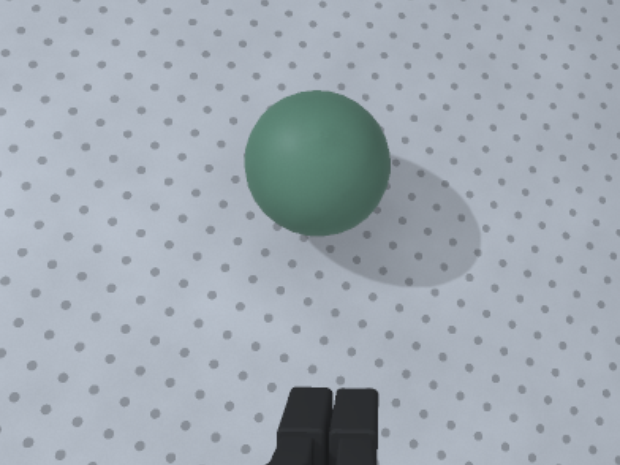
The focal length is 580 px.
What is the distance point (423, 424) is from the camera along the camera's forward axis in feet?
0.864

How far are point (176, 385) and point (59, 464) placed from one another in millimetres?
54

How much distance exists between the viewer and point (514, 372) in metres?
0.271

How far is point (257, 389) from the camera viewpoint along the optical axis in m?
0.264

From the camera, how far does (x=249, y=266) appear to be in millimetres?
278

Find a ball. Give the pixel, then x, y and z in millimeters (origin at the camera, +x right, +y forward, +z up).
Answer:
[317, 163], at (3, 227, 27)

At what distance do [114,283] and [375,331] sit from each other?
121 mm

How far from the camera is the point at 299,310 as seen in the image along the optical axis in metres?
0.274

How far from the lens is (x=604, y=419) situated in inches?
10.54

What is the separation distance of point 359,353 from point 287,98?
12.0 cm

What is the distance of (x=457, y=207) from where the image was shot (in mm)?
291

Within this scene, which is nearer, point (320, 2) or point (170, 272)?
point (170, 272)

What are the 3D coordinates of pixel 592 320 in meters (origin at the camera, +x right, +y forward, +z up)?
(0.143, 0.280, -0.045)

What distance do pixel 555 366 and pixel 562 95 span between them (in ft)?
0.491

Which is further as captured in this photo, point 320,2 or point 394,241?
point 320,2

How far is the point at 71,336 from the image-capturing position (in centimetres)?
26.6

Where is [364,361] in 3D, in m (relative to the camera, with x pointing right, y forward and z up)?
(0.026, 0.269, -0.060)
